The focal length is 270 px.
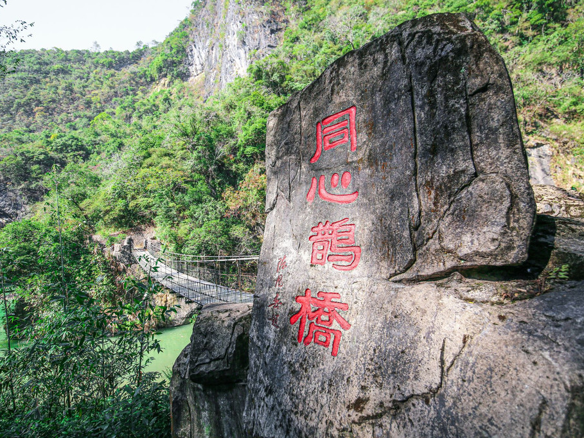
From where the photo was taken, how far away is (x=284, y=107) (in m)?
2.24

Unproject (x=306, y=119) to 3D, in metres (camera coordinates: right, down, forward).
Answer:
(0.10, -0.72, 1.99)

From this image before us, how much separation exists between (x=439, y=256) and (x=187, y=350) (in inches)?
88.9

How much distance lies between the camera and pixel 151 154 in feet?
40.3

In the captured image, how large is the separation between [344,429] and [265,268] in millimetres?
1130

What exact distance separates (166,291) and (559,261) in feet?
23.0

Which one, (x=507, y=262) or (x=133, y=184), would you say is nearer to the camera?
(x=507, y=262)

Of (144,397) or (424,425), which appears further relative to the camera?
(144,397)

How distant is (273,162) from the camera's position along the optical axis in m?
2.33

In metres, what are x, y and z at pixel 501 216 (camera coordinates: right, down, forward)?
(0.84, -0.01, 1.13)

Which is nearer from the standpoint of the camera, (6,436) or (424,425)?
(424,425)

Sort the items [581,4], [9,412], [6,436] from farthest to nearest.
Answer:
[581,4] → [9,412] → [6,436]

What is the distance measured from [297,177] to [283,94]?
31.2 feet

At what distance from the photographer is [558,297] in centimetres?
104

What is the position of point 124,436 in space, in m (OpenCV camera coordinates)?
(-1.27, 1.65, 2.03)

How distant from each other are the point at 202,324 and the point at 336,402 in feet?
4.71

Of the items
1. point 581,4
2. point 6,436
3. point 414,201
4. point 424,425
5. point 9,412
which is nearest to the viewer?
point 424,425

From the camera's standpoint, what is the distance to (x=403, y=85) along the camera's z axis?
4.72 ft

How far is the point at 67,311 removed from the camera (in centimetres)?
224

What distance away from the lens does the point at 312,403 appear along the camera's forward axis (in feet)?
4.66

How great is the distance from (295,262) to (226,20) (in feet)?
88.5

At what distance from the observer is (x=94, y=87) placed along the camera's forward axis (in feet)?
111

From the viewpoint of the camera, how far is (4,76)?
3490 millimetres
